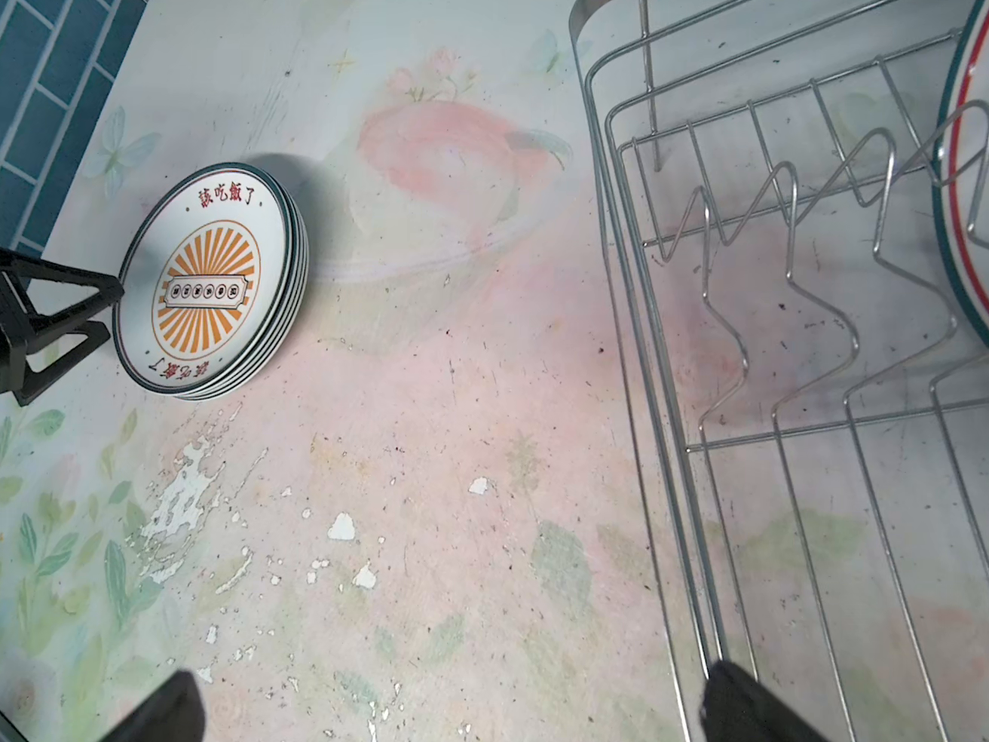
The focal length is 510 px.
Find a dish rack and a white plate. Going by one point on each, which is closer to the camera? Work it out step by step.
Dish rack: pixel (904, 543), depth ~ 23.3 cm
White plate: pixel (205, 263), depth ~ 41.3 cm
Compare the depths: 23.3 < 41.3
Closer: dish rack
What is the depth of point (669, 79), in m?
0.33
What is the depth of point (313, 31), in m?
0.47
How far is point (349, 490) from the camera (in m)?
0.35
